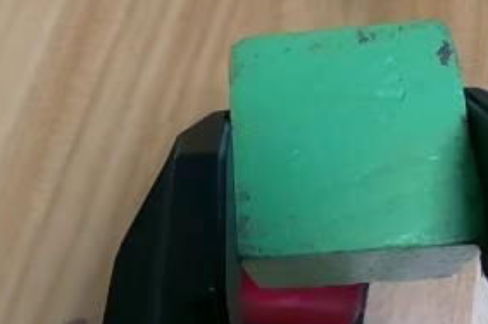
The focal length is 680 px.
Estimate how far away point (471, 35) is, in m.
0.257
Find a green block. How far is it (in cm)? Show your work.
Pixel: (349, 138)
Endpoints: (342, 29), (362, 283)
Size in the image = sqrt((362 - 342)**2 + (283 - 29)**2) = 255 px
Real size ~ 4.9 cm
Distance = focal length * real size / size in the image = 680 * 4.9 / 255 = 13.1 cm
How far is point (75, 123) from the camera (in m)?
0.242
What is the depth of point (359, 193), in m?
0.117
